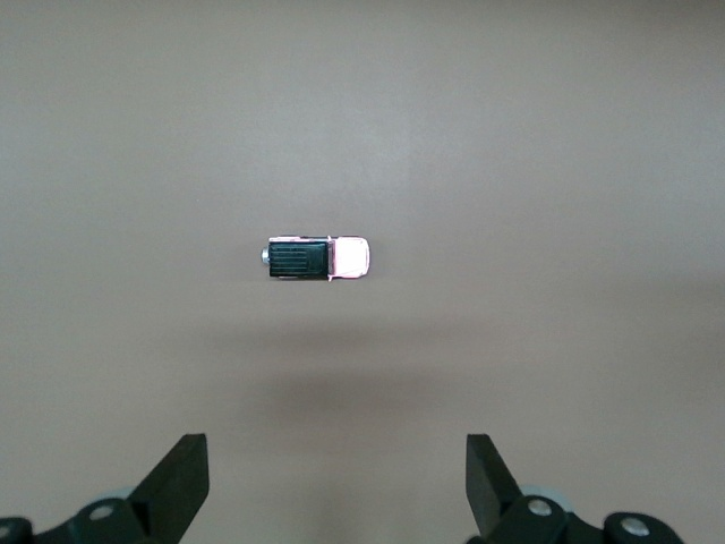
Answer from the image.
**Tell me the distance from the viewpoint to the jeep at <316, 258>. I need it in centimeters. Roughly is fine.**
53 cm

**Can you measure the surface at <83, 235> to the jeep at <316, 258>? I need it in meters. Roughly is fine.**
0.30 m

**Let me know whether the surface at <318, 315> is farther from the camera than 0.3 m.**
yep

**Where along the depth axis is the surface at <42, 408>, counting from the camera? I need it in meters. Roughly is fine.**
0.58 m

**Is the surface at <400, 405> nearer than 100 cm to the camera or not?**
yep

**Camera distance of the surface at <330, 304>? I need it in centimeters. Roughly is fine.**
58 cm

